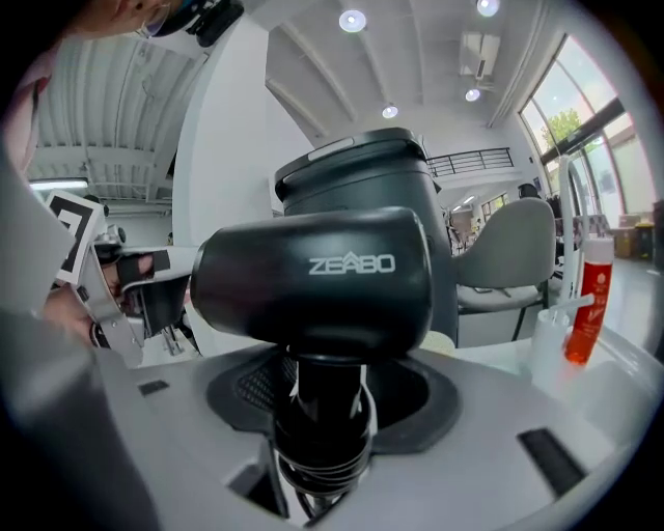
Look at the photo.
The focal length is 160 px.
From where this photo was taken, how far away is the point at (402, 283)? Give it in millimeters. Around 67 mm.
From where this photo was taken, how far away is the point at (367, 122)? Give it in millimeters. Around 4235 mm.
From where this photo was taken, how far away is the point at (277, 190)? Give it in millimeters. Around 478 mm.
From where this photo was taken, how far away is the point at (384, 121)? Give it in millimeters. Around 4005 mm.
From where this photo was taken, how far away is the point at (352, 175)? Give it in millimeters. Around 396 mm.
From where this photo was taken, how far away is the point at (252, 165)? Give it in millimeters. Around 394 mm.
